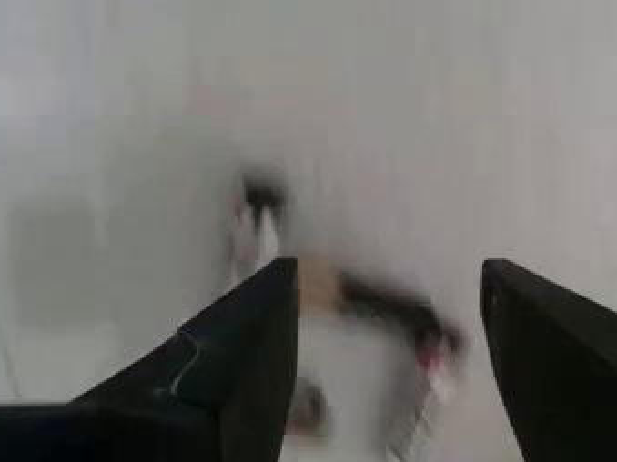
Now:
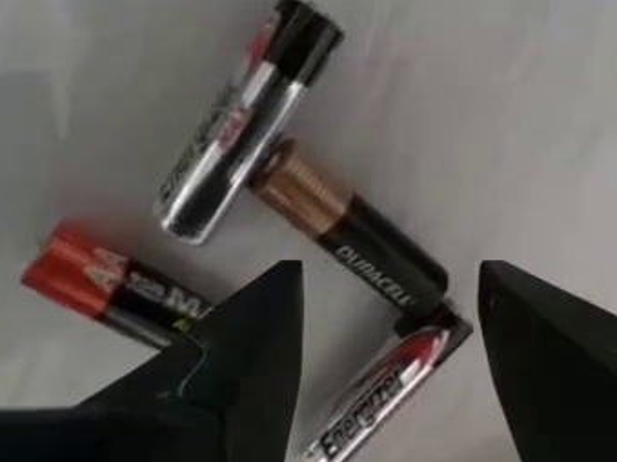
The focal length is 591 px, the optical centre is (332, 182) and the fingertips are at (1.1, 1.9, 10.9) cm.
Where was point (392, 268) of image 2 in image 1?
[391, 311]
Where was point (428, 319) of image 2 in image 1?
[433, 335]
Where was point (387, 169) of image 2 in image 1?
[360, 244]
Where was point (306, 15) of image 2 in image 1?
[261, 191]
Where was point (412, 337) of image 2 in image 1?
[428, 360]
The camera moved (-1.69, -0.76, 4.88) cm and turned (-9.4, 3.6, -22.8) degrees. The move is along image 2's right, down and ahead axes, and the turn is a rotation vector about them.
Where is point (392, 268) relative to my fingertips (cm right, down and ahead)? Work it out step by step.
Match in image 1: (391, 311)
Lens distortion: small
Without the rotation = (391, 311) rotated by (9.4, -3.6, 22.8) degrees = (319, 220)
Parallax in x = 319 - 392 = -73 px
Pixels from centre = 319 - 332 = -13 px
Depth = (focal length * move right - pixels from centre * move ahead) / parallax = (591 * (-1.69) - (-13) * 4.88) / (-73) = (-998.79 - (-63.44)) / (-73) = -935.35 / (-73) = 12.8 cm
Right of the camera = (x - centre x) * depth / focal length = (392 - 332) * 12.8 / 591 = 1.3 cm
Down from the camera = (y - centre y) * depth / focal length = (268 - 182) * 12.8 / 591 = 1.9 cm
From the fingertips = (right, down, depth) - fingertips = (1.3, 1.9, 12.8) - (1.1, 1.9, 10.9) = (0.2, 0.0, 1.9) cm
Between the fingers? no
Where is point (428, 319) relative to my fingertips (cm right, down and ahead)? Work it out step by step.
Match in image 1: (433, 335)
Lens distortion: small
Without the rotation = (433, 335) rotated by (9.4, -3.6, 22.8) degrees = (348, 255)
Parallax in x = 348 - 428 = -80 px
Pixels from centre = 348 - 332 = 16 px
Depth = (focal length * move right - pixels from centre * move ahead) / parallax = (591 * (-1.69) - 16 * 4.88) / (-80) = (-998.79 - 78.08) / (-80) = -1076.87 / (-80) = 13.5 cm
Right of the camera = (x - centre x) * depth / focal length = (428 - 332) * 13.5 / 591 = 2.2 cm
Down from the camera = (y - centre y) * depth / focal length = (319 - 182) * 13.5 / 591 = 3.1 cm
From the fingertips = (right, down, depth) - fingertips = (2.2, 3.1, 13.5) - (1.1, 1.9, 10.9) = (1.1, 1.2, 2.6) cm
Between the fingers? no
